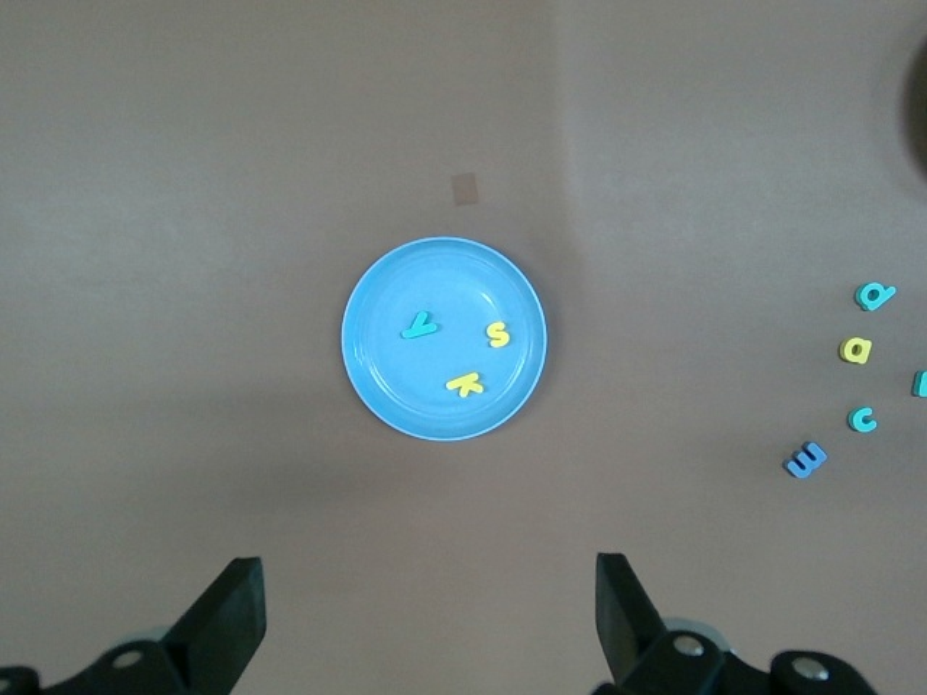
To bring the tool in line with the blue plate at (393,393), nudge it left.
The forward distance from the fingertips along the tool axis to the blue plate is 40.1 centimeters.
